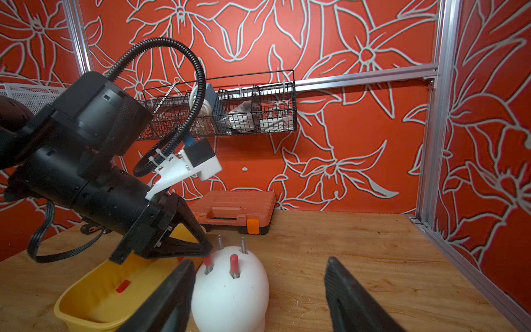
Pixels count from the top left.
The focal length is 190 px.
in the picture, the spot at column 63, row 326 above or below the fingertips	below
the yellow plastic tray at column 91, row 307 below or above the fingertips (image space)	below
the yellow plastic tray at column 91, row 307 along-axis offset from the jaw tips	5.1 in
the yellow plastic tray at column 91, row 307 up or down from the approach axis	down
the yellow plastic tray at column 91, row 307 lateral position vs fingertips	12.3 in left
